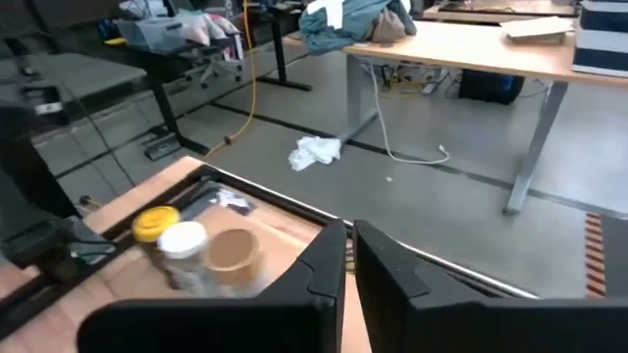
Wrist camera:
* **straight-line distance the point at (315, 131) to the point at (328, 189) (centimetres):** 76
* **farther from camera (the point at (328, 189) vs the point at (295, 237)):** point at (328, 189)
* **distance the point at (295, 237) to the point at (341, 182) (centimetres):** 145
